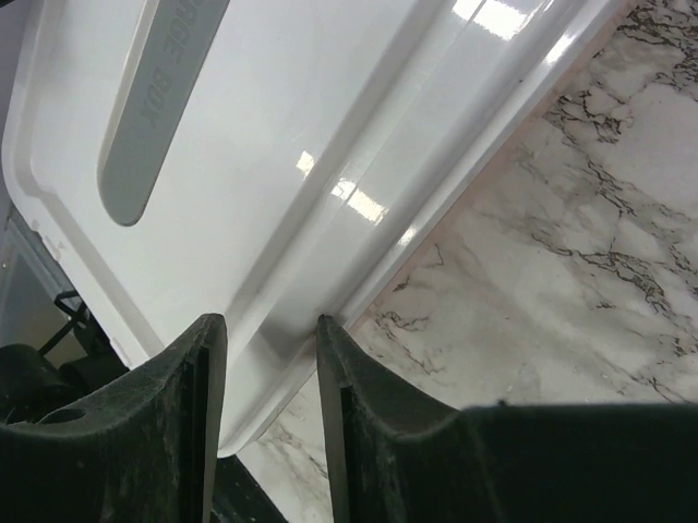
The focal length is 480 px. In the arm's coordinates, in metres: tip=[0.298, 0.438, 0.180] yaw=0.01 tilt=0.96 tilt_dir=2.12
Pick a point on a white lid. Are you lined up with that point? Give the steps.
White lid: pixel (360, 100)
Where the gripper would land, going straight down: (285, 320)
Gap right in the image ≈ 0.028 m
Gap up in the image ≈ 0.066 m
Image right, in the arm's axes = (cos(yaw), sin(yaw)) = (cos(0.01), sin(0.01)) = (1.000, 0.010)
Image up, in the arm's axes = (-sin(yaw), cos(yaw)) = (-0.010, 1.000)
Move = gap right × image right + gap up × image up = 0.028 × (1.000, 0.010) + 0.066 × (-0.010, 1.000) = (0.027, 0.066) m
Target = tip + move = (0.298, 0.438) + (0.027, 0.066) = (0.325, 0.504) m
Distance to move = √(0.027² + 0.066²) = 0.071 m
Lined up (within 0.02 m)? 0.071 ≥ 0.02, so no
